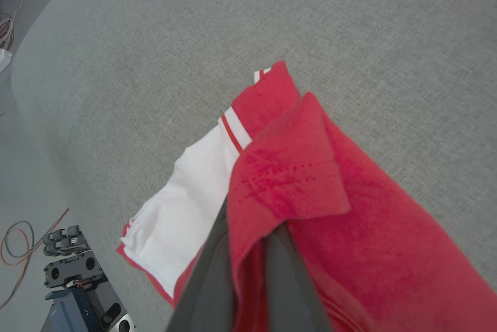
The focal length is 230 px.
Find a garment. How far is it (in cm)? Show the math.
Position in the image: (167, 228)
Edge pixels: (146, 272), (269, 68)
Size in the image = sqrt((269 - 146)**2 + (272 - 68)**2) = 238 px
Physical size ~ 17.3 cm
Distance = focal length * physical size / size in the image = 230 * 17.3 / 238 = 16.7 cm
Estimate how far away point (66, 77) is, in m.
0.29
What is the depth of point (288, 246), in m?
0.07
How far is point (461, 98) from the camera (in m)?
0.14
